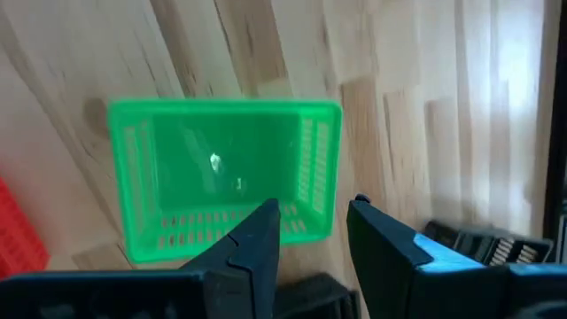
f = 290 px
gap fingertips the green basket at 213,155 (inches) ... 6
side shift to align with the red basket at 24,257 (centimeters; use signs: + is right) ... -19
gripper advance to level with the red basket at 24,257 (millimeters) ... 59
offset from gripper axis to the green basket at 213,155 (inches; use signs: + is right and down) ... -3, 1
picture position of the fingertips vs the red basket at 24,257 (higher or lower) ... higher
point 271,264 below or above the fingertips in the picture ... below
